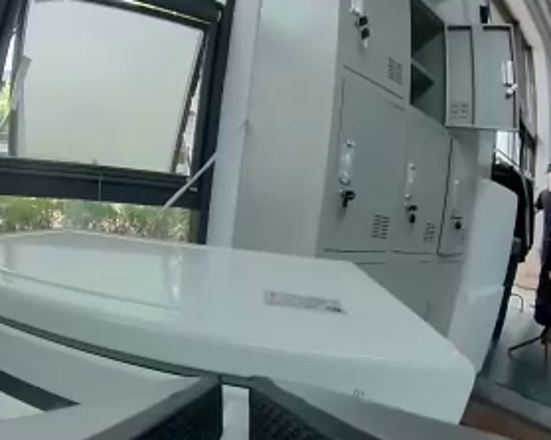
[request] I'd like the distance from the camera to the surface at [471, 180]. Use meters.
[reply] 1.118 meters.
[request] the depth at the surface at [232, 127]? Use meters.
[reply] 1.086 meters.
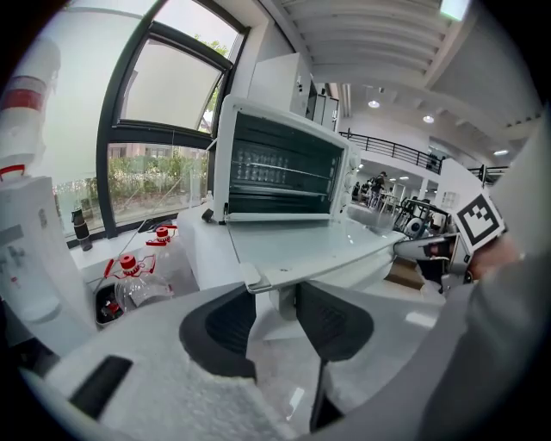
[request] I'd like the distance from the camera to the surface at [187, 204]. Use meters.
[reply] 1.154 meters.
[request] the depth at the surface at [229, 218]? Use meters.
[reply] 0.267 meters.
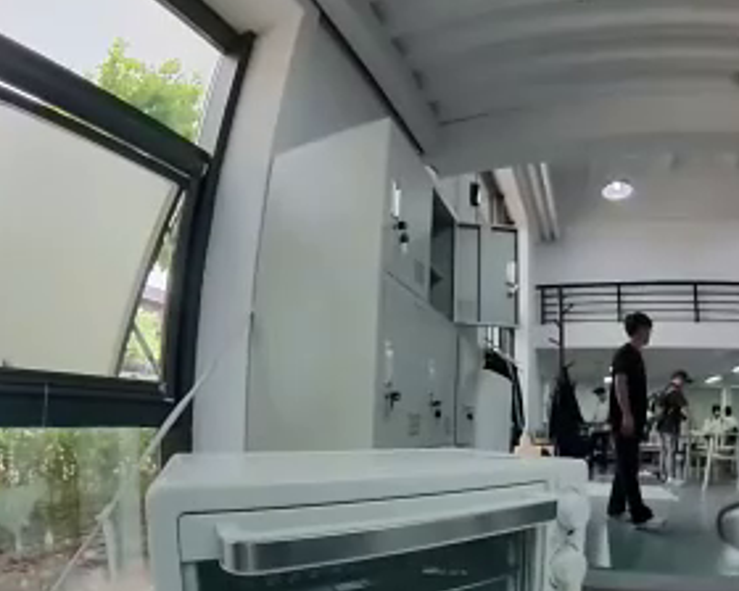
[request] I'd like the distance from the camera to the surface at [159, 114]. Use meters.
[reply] 1.382 meters.
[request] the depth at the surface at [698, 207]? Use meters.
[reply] 5.704 meters.
